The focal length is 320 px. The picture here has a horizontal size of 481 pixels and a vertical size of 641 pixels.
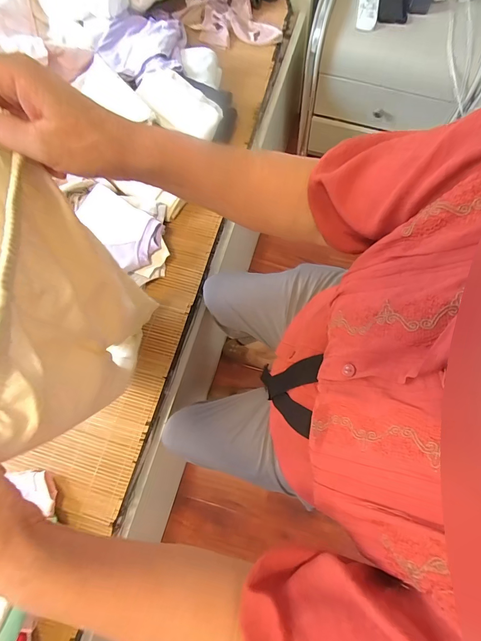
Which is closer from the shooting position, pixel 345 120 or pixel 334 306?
pixel 334 306

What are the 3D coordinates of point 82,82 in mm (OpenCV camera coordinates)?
(-364, -549, 817)

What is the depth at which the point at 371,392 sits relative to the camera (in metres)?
0.269

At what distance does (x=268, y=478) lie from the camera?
1.707 ft

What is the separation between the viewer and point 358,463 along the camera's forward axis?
246mm

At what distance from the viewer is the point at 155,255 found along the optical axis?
0.733m

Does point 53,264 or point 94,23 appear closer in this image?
point 53,264

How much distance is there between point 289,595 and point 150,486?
960 millimetres

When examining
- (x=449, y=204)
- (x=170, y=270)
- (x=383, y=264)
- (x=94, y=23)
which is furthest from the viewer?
(x=94, y=23)

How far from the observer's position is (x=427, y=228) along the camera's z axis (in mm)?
251

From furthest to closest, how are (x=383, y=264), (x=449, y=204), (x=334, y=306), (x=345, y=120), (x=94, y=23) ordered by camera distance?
(x=345, y=120) > (x=94, y=23) > (x=334, y=306) > (x=383, y=264) > (x=449, y=204)

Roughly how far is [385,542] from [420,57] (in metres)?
1.144

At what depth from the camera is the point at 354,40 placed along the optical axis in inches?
35.09

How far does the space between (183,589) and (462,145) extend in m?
0.389

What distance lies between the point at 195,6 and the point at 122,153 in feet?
3.405

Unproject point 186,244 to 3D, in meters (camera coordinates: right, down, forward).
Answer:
(-0.122, -0.172, 0.778)

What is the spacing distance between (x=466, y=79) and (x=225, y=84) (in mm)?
644

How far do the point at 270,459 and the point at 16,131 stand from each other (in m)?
0.508

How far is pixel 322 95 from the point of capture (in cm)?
102.1

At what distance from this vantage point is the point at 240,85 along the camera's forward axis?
0.887 metres

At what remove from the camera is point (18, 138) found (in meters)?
0.245

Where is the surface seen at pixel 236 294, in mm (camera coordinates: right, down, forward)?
(-5, -47, 654)
